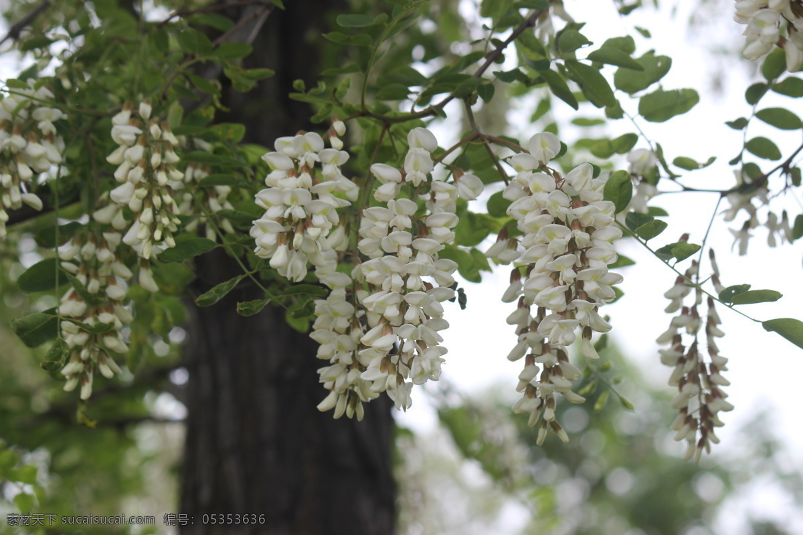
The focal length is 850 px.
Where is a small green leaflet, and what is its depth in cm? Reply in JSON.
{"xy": [187, 249], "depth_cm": 44.4}
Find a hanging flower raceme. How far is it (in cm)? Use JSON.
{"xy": [555, 275], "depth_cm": 39.2}
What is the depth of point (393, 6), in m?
0.446
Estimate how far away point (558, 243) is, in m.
0.382
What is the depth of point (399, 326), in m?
0.393
